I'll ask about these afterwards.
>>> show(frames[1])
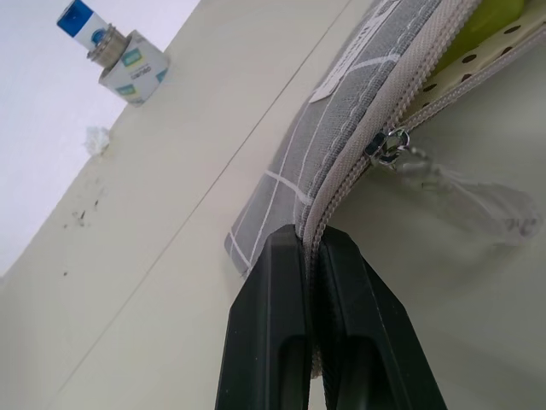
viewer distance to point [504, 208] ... 11 cm
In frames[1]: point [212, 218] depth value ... 24 cm
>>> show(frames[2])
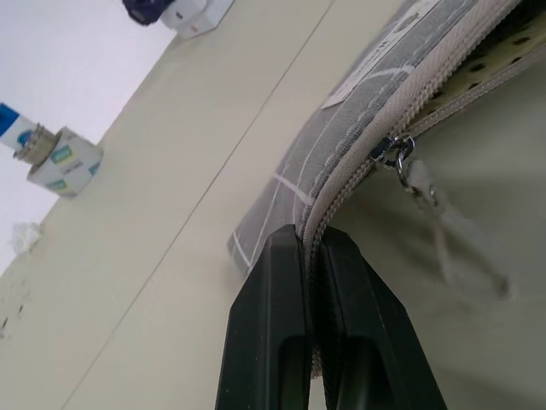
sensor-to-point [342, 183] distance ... 8 cm
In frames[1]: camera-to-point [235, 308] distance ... 7 cm
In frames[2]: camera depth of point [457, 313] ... 10 cm
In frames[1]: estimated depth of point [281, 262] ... 7 cm
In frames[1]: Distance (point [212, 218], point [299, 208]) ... 16 cm
